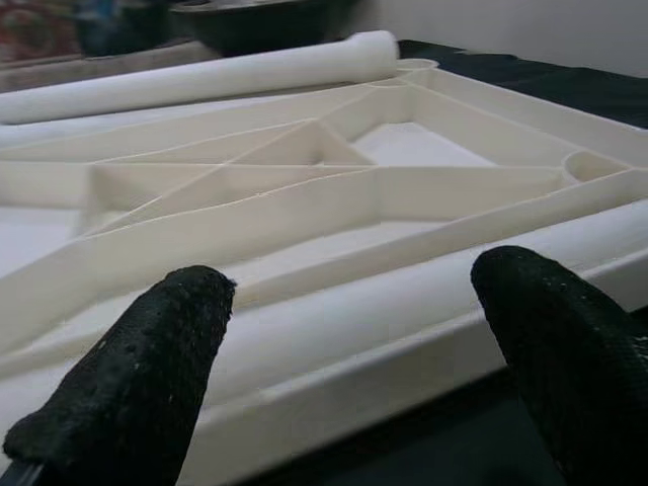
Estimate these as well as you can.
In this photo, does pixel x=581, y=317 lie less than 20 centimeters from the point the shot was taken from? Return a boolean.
true
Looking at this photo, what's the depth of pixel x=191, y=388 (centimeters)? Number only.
7.6
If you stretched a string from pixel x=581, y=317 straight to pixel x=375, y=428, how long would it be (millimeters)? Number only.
88
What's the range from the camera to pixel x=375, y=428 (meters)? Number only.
0.135
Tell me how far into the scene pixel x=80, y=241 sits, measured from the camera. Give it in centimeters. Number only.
16.6
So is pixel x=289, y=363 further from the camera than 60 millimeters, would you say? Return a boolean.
true
